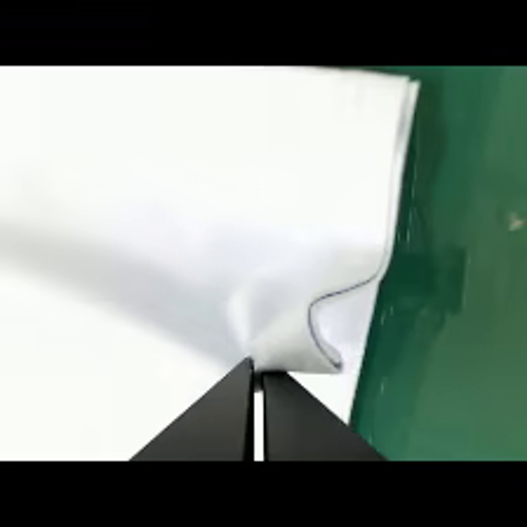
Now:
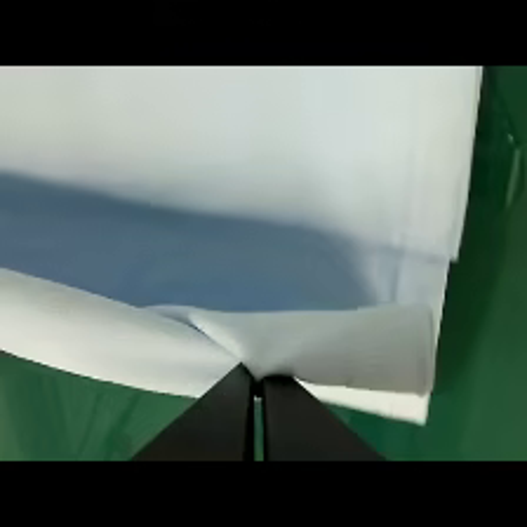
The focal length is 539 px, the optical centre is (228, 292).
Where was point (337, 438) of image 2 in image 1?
on the gripper
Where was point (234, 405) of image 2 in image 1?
on the gripper
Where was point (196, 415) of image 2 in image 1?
on the gripper
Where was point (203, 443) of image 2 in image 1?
on the gripper
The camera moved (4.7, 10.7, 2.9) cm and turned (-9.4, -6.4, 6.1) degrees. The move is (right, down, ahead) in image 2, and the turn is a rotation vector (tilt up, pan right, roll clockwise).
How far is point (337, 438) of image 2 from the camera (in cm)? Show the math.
Match in image 1: it moves with the camera, so can't triangulate
Depth ≈ 11.5 cm
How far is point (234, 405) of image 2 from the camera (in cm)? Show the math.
Match in image 1: it moves with the camera, so can't triangulate
Depth ≈ 13.0 cm
